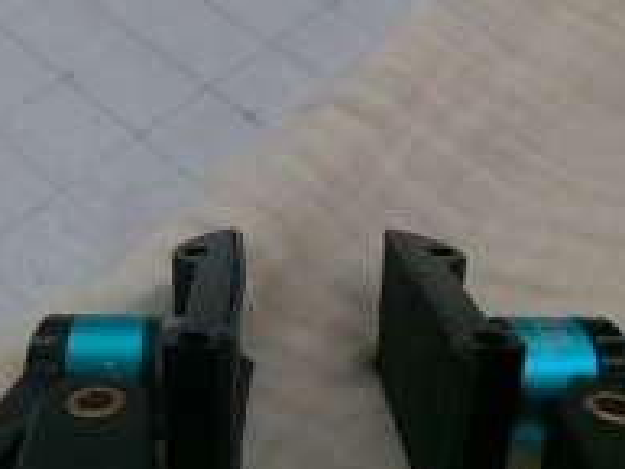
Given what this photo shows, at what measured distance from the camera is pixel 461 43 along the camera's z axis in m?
0.154

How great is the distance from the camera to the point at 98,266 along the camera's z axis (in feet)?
0.397

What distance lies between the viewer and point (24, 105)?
14.2cm

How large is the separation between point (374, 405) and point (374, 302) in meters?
0.017

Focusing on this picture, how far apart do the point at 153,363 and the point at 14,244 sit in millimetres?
57

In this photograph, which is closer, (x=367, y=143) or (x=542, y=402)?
(x=542, y=402)

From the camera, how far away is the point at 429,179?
0.419ft

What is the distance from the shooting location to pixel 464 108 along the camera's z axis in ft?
0.466

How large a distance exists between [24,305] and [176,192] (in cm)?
3.5

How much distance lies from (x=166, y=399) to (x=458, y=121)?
0.288 ft

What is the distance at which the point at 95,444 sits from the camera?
61mm

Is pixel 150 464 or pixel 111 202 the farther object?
pixel 111 202

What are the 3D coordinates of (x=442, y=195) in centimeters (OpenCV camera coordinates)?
(2.2, -0.7, 12.5)

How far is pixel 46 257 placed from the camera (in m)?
0.122

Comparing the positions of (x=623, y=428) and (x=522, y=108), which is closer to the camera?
(x=623, y=428)

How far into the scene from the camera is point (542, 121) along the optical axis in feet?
0.467

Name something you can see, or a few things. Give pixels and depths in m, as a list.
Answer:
- cloth (565,143): 0.137 m

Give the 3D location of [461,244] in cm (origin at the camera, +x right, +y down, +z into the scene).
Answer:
(2.4, 0.2, 11.7)
